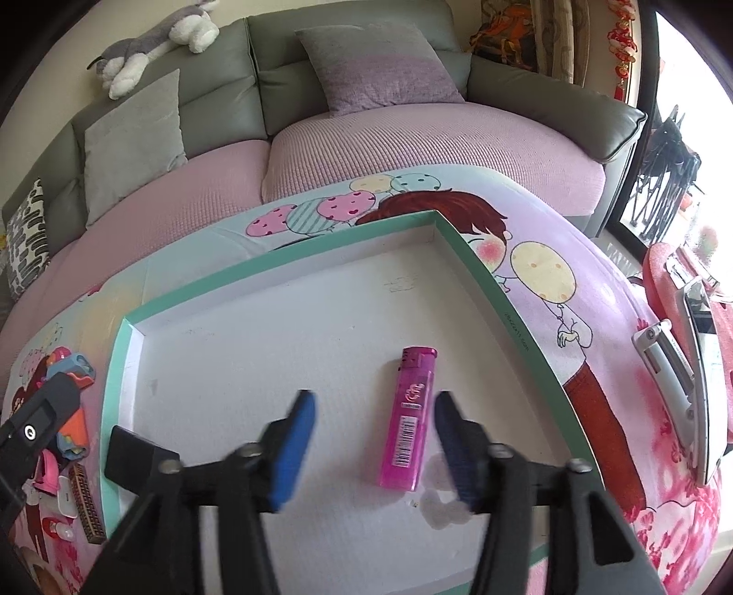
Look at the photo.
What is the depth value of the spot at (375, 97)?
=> 567mm
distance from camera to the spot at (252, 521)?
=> 49mm
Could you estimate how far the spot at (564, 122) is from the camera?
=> 476mm
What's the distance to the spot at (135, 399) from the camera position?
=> 168mm
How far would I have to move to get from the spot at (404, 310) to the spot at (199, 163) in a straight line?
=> 704mm
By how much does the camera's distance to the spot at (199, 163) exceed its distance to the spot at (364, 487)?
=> 408mm
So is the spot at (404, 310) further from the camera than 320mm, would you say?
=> no
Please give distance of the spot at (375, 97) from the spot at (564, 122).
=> 520mm
